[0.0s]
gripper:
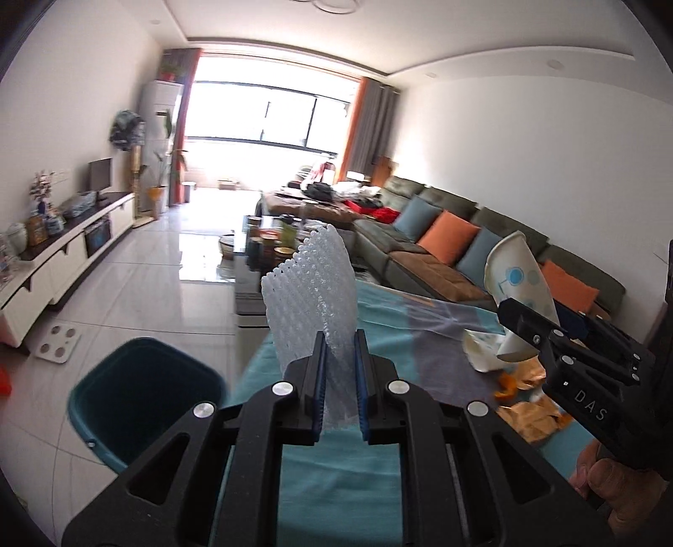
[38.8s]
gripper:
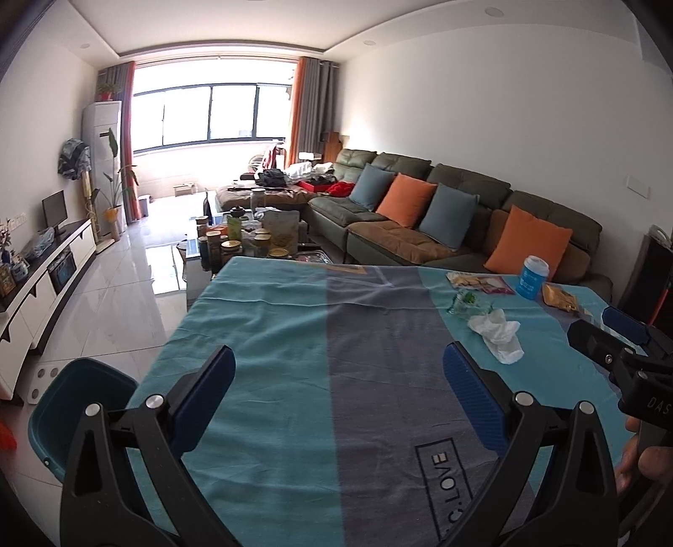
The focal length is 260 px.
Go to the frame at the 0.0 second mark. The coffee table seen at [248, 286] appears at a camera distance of 1.05 meters.
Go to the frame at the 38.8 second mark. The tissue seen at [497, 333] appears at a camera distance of 0.30 meters.
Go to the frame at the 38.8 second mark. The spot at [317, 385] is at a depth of 0.24 meters.
